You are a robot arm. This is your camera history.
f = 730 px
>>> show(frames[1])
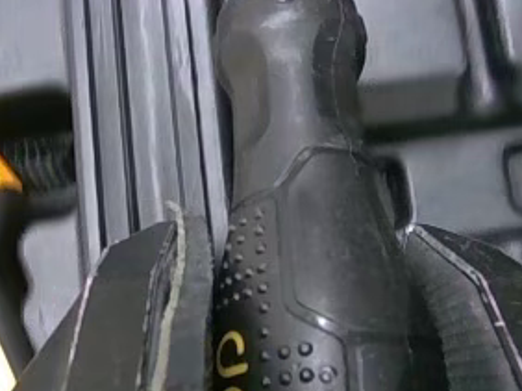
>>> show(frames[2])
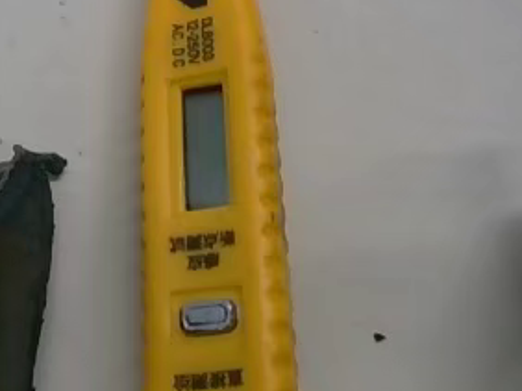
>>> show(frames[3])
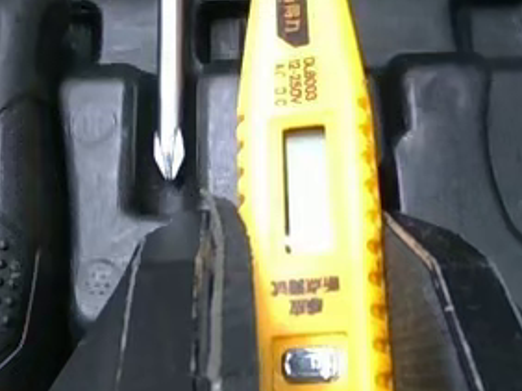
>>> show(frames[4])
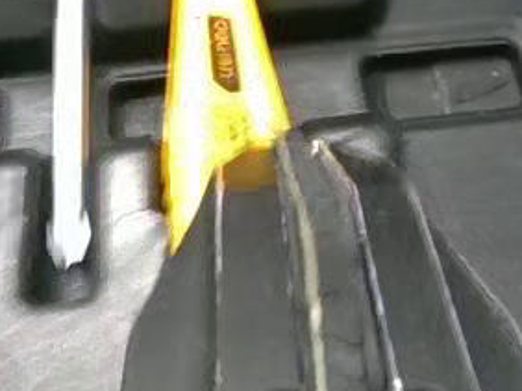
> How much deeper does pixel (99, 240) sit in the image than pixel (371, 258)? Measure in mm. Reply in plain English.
32 mm, approximately.
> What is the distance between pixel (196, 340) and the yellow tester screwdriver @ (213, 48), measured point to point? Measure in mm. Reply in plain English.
That's roughly 54 mm.
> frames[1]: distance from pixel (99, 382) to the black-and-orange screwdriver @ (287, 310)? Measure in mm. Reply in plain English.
Looks like 23 mm.
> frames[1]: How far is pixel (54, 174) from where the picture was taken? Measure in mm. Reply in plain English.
Roughly 124 mm.
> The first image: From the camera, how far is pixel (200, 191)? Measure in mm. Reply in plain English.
It's about 113 mm away.
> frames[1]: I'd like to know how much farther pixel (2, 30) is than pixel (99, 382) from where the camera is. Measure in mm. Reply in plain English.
60 mm.
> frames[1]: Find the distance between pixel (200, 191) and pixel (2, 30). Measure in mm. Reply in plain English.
About 45 mm.
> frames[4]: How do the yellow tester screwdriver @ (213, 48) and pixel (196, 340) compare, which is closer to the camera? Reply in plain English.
Pixel (196, 340), it seems.
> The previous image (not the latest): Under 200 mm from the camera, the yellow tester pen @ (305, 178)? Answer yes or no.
Yes.
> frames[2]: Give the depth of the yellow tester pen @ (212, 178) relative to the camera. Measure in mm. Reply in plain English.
The depth is 93 mm.
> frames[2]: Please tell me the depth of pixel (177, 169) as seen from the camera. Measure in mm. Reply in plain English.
Looks like 95 mm.
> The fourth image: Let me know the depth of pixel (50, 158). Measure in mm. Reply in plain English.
Pixel (50, 158) sits about 111 mm away.
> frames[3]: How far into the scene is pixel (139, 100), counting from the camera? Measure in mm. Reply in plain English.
It's roughly 109 mm from the lens.
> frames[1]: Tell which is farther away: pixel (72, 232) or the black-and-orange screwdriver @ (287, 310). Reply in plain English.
Pixel (72, 232).
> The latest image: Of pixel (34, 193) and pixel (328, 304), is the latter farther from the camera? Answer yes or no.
No.
